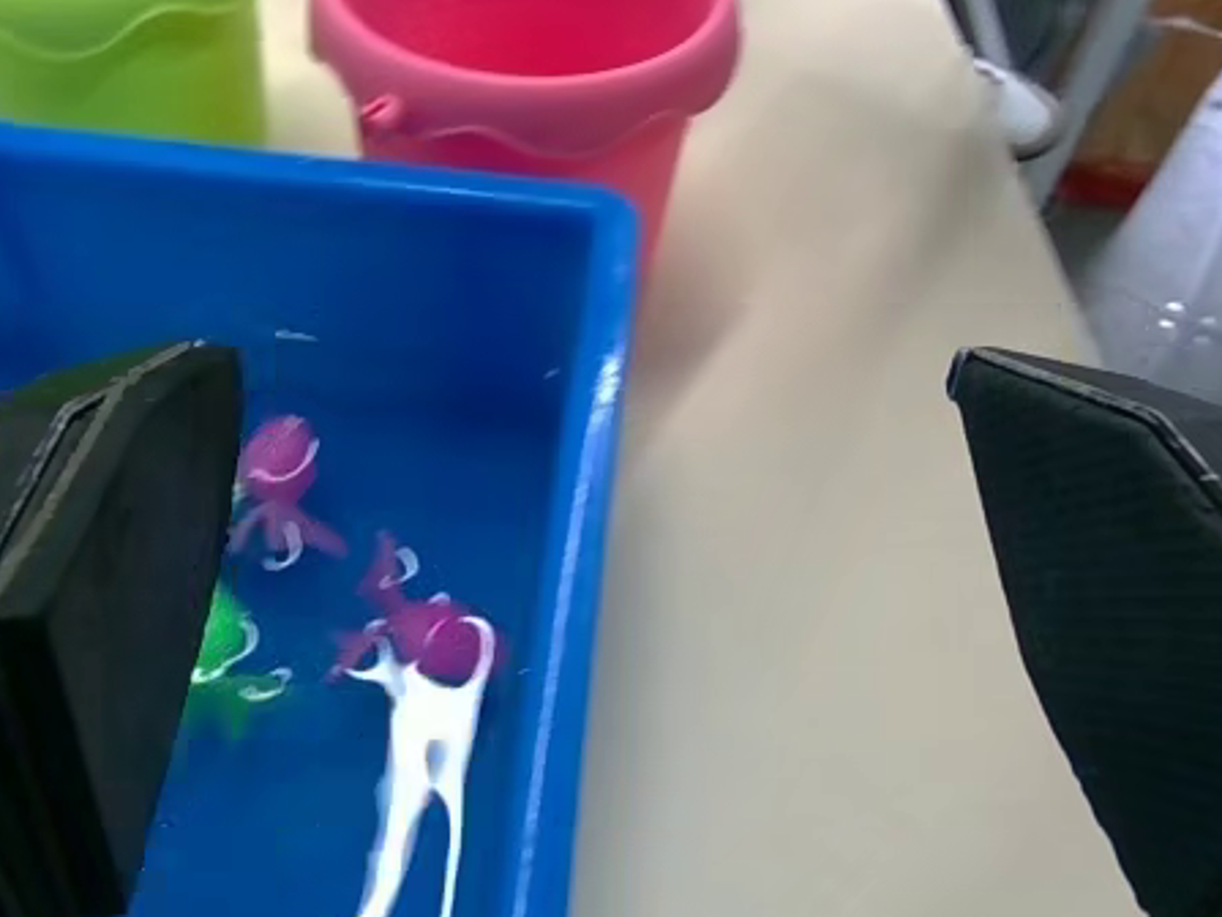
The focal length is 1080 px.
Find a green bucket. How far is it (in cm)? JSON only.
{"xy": [91, 9], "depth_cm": 27.3}
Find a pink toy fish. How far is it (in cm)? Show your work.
Pixel: (279, 459)
Edges: (261, 426), (291, 562)
Apparent size = √((291 − 261)² + (562 − 426)²) = 139 px
Actual size ≈ 3.5 cm
Distance from the camera = focal length × actual size / apparent size = 1080 × 3.5 / 139 = 27.2 cm
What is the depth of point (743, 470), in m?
0.29
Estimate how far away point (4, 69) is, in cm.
28.2
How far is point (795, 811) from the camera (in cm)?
22.9
